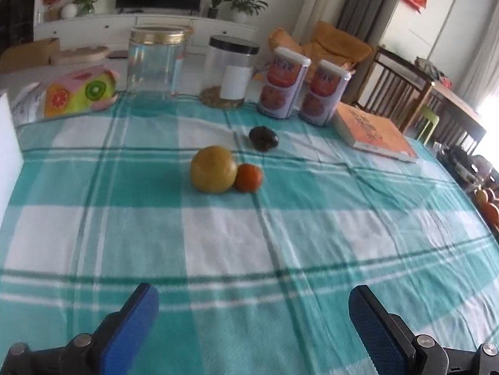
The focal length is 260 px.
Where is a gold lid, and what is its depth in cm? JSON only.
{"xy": [158, 38], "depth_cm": 28.1}
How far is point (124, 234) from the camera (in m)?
0.208
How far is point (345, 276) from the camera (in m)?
0.242
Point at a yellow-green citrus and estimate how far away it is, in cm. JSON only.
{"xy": [214, 169], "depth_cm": 24.2}
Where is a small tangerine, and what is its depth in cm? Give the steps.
Pixel: (249, 177)
Opposite edges: (245, 192), (252, 164)
Apparent size = sqrt((252 - 245)^2 + (192 - 164)^2) = 29 px
Physical size: about 3.1 cm
Depth = focal length * physical size / apparent size = 260 * 3.1 / 29 = 27.8 cm
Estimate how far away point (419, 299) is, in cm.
24.8
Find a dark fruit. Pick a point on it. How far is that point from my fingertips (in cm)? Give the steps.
Where the fingertips would meet: at (251, 283), depth: about 13.1 cm
Dark fruit: at (264, 138), depth: about 33.2 cm
Ahead = object depth - fingertip depth = 33.2 - 13.1 = 20.1 cm
Right of the fingertips: about 1.6 cm
Down from the fingertips: about -13.7 cm
Distance = sqrt(ahead^2 + right^2 + down^2) = sqrt(20.1^2 + 1.6^2 + (-13.7)^2) = 24.4 cm
